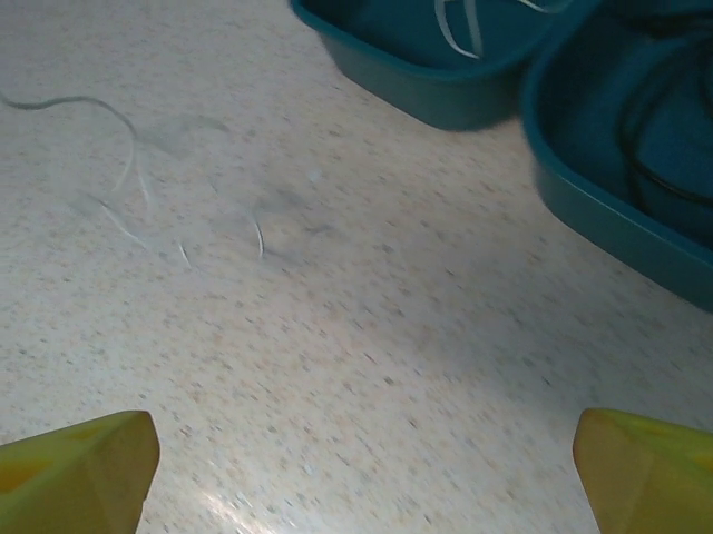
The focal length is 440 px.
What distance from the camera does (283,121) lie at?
0.992 feet

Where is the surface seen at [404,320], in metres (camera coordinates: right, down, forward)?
(0.025, 0.027, 0.237)

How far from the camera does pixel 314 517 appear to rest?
21.9 cm

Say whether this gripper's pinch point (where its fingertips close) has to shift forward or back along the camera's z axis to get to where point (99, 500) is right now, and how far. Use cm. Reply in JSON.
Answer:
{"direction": "back", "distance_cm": 1.8}

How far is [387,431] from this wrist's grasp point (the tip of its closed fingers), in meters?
0.139

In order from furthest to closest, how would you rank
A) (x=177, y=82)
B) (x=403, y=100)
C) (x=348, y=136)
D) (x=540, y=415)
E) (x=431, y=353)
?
(x=177, y=82) > (x=348, y=136) > (x=403, y=100) > (x=431, y=353) > (x=540, y=415)

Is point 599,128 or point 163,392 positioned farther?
point 163,392

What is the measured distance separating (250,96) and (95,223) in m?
0.149

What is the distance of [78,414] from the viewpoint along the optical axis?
0.275m

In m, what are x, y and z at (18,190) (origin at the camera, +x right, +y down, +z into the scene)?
(-0.281, -0.067, 0.356)

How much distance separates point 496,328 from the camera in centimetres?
22.3

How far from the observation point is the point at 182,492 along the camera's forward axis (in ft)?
0.792

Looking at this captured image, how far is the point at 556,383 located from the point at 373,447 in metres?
0.095

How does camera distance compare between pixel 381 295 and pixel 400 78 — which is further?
pixel 381 295

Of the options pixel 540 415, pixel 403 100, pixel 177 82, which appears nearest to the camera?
pixel 540 415

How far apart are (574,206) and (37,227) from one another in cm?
37.5

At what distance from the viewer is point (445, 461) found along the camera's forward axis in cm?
21.1

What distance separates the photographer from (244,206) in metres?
0.289

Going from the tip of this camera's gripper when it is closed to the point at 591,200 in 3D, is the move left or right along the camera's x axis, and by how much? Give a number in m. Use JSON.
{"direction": "right", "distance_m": 0.089}

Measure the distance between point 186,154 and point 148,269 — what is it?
9.0 cm

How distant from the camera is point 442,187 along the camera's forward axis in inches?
10.04

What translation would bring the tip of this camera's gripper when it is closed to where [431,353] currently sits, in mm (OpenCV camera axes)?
(37, 8, 135)

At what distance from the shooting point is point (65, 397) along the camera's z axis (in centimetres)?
28.2

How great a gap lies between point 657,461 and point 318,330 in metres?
0.194

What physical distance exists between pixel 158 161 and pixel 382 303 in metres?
0.206

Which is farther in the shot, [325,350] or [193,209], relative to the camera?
[193,209]

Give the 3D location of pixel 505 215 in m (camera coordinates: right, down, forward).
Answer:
(0.081, -0.031, 0.240)
